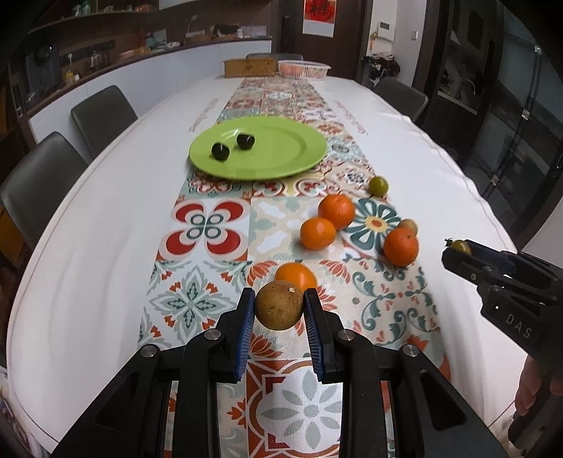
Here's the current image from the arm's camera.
The width across the orange fruit @ (335, 207) works out to 0.038 m.
In terms of distance to the camera, between the green plate and the patterned runner the larger belongs to the green plate.
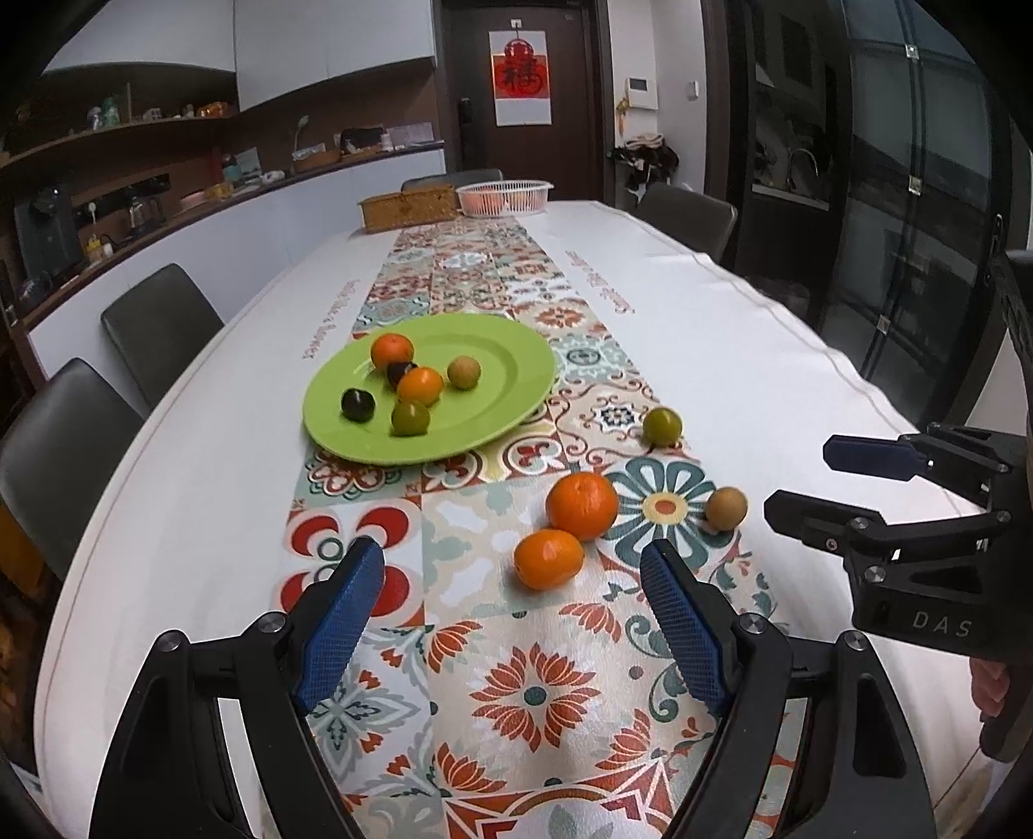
The width across the smooth orange @ (547, 557) works out to 0.034 m.
In terms of distance to the camera, between the green fruit @ (410, 417) and the smooth orange @ (547, 557) the larger belongs to the green fruit.
